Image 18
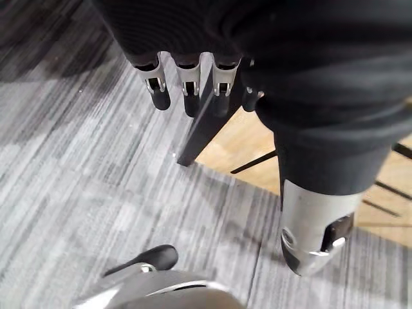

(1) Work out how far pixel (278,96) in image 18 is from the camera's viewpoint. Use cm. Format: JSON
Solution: {"estimate_cm": 6.4}
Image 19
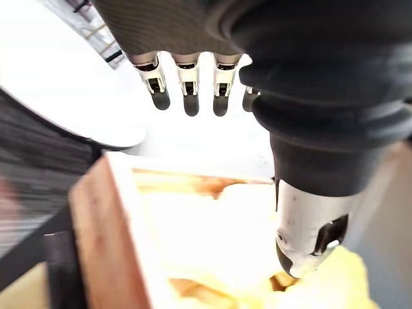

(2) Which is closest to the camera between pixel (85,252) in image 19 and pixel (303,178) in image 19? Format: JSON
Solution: {"estimate": "pixel (303,178) in image 19"}
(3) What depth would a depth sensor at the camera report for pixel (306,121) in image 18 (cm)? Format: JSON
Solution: {"estimate_cm": 6.8}
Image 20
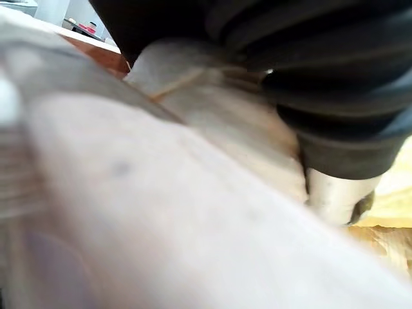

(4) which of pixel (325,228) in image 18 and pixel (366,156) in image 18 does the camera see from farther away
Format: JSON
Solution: {"estimate": "pixel (325,228) in image 18"}
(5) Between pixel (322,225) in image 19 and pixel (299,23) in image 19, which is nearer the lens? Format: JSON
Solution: {"estimate": "pixel (299,23) in image 19"}
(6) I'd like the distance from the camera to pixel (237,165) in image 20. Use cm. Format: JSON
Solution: {"estimate_cm": 6.3}
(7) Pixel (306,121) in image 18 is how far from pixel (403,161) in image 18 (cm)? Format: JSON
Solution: {"estimate_cm": 23.0}
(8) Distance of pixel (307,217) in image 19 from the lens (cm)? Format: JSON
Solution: {"estimate_cm": 7.8}
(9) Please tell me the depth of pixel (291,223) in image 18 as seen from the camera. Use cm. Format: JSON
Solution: {"estimate_cm": 12.5}
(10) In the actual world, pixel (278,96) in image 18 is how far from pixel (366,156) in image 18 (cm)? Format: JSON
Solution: {"estimate_cm": 4.1}
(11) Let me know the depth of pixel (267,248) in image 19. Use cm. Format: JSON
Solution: {"estimate_cm": 22.5}
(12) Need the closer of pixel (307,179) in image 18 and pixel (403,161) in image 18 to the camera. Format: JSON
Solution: {"estimate": "pixel (307,179) in image 18"}
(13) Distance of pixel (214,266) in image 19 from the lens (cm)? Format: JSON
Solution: {"estimate_cm": 17.3}
